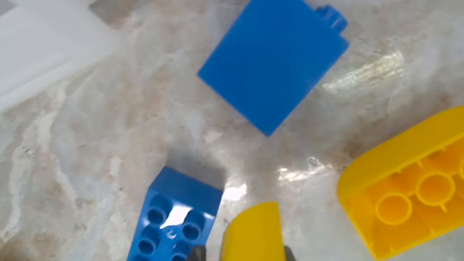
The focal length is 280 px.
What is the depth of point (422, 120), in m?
0.12
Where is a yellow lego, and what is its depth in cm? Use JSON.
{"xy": [250, 242], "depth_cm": 8.4}
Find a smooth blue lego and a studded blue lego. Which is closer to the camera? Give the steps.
Smooth blue lego: at (274, 53), depth ~ 9.0 cm
Studded blue lego: at (172, 228), depth ~ 12.7 cm
Compare the depths: 9.0 < 12.7
Answer: smooth blue lego
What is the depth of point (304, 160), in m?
0.13
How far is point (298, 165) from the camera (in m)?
0.13
